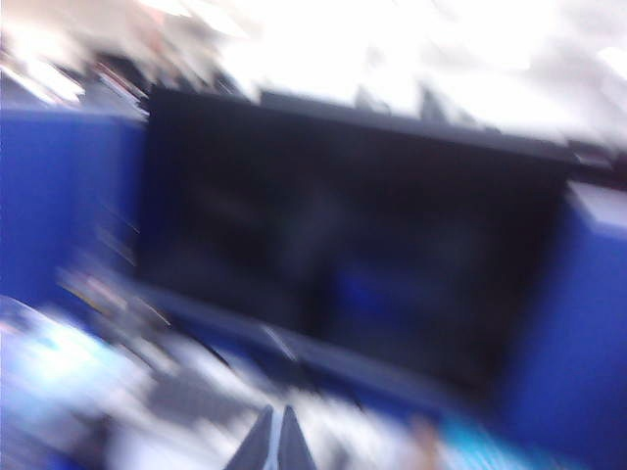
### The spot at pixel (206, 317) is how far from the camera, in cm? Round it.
Approximately 71 centimetres

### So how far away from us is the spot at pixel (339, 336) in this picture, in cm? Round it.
Approximately 62 centimetres

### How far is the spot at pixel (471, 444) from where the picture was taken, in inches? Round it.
Approximately 26 inches

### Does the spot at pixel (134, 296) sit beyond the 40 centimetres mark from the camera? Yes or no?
Yes

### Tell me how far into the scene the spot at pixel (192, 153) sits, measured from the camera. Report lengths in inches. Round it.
Approximately 25 inches

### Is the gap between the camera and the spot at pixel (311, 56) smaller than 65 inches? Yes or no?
No

